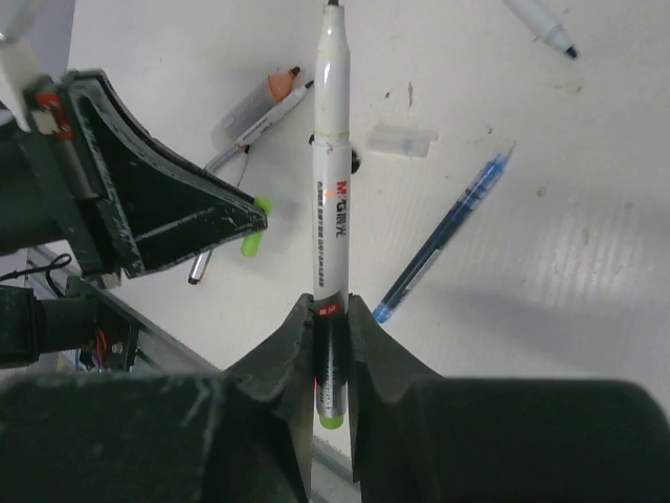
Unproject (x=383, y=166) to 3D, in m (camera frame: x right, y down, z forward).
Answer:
(0.030, -0.055, 0.256)

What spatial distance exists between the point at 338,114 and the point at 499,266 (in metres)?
0.148

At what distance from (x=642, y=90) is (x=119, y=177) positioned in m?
0.242

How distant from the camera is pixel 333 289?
0.116m

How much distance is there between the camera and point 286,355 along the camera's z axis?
0.288 ft

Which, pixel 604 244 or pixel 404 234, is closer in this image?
pixel 604 244

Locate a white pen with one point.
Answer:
(331, 157)

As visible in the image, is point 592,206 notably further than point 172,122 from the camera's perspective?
No

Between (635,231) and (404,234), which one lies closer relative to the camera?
(635,231)

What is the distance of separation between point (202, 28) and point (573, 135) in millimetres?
347

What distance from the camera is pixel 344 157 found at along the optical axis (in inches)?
3.98

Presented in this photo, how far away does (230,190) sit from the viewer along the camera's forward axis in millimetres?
253

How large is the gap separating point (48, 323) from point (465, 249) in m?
0.454

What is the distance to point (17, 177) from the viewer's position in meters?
0.183

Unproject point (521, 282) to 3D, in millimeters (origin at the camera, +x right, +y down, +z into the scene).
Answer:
(93, 14, 204)

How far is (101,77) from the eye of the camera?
0.205m

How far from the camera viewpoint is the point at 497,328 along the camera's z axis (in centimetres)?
21.0

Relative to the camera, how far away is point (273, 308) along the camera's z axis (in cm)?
31.3
